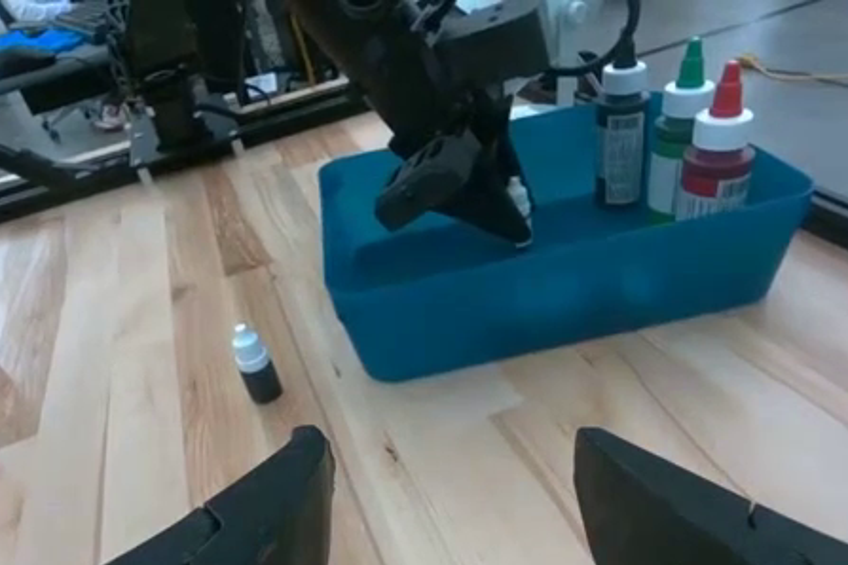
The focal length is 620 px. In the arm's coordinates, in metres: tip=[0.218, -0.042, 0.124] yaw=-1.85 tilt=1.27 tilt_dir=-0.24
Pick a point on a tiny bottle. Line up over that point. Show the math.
Tiny bottle: at (253, 361)
Spot straight below the gripper: below the image
Gap right in the image ~ -0.106 m
Gap up in the image ~ 0.186 m
Image right, in the arm's axes = (cos(yaw), sin(yaw)) = (cos(-1.85), sin(-1.85)) = (-0.276, -0.961)
Image up, in the arm's axes = (-sin(yaw), cos(yaw)) = (0.961, -0.276)
Move = gap right * image right + gap up * image up = -0.106 * (-0.276, -0.961) + 0.186 * (0.961, -0.276) = (0.208, 0.051) m
Goal = tip + move = (0.218, -0.042) + (0.208, 0.051) = (0.426, 0.009) m
Distance to move = sqrt(0.208**2 + 0.051**2) = 0.214 m
Lined up before the move (within 0.02 m)? 0.214 >= 0.02, so no
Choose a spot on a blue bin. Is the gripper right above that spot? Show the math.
Blue bin: at (452, 302)
Spot straight below the gripper: below the image
Gap right in the image ~ 0.005 m
Gap up in the image ~ 0.183 m
Image right, in the arm's axes = (cos(yaw), sin(yaw)) = (cos(-1.85), sin(-1.85)) = (-0.276, -0.961)
Image up, in the arm's axes = (-sin(yaw), cos(yaw)) = (0.961, -0.276)
Move = gap right * image right + gap up * image up = 0.005 * (-0.276, -0.961) + 0.183 * (0.961, -0.276) = (0.174, -0.055) m
Goal = tip + move = (0.218, -0.042) + (0.174, -0.055) = (0.392, -0.097) m
Distance to move = sqrt(0.174**2 + (-0.055)**2) = 0.182 m
Lined up (within 0.02 m)? 0.182 >= 0.02, so no
